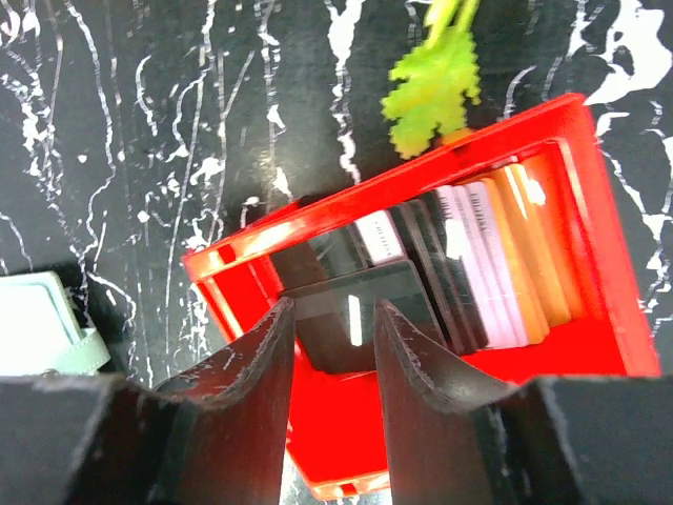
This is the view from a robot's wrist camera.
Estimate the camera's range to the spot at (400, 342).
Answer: Around 4.0 in.
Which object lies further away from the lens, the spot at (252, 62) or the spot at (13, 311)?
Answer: The spot at (13, 311).
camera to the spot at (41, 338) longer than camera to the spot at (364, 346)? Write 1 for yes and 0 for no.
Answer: 1
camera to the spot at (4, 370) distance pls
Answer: I'd estimate 11.8 in.
